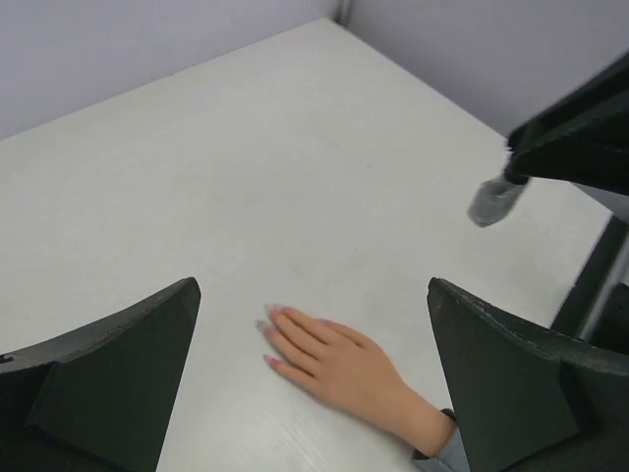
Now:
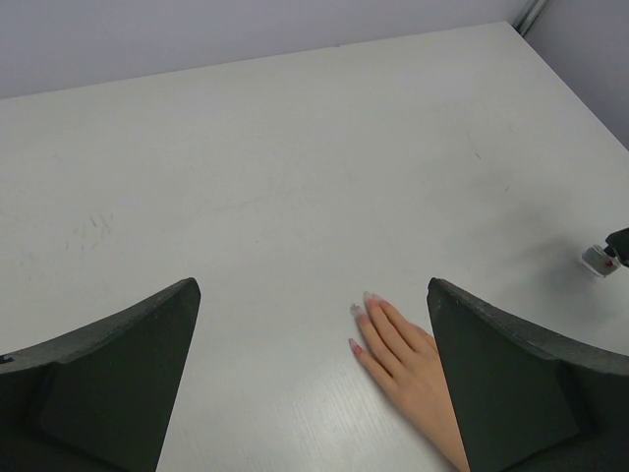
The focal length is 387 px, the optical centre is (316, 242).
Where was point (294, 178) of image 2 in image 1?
[162, 217]
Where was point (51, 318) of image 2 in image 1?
out of view
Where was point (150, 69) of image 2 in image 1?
out of view
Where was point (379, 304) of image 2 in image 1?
[282, 311]
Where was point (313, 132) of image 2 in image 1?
[169, 165]
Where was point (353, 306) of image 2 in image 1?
[258, 322]
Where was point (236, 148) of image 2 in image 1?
[90, 205]
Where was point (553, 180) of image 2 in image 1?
[406, 147]
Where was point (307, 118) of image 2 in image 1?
[159, 153]
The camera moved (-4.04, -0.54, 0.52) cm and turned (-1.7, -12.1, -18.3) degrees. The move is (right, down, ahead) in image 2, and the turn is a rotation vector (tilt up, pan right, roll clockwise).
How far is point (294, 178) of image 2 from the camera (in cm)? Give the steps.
Match in image 1: (162, 217)
Lens distortion: small
Corrected for the turn = (162, 217) rotated by (1.7, 12.1, 18.3) degrees = (265, 175)
Disparity in x = 265 - 294 = -29 px
Pixels from centre = 265 - 316 = -51 px
Depth = (focal length * move right - pixels from centre * move ahead) / disparity = (387 * (-4.04) - (-51) * 0.52) / (-29) = (-1563.48 - (-26.52)) / (-29) = -1536.96 / (-29) = 53.0 cm
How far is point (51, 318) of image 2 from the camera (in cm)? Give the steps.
Match in image 1: out of view, so can't triangulate
Estimated depth: about 39.2 cm
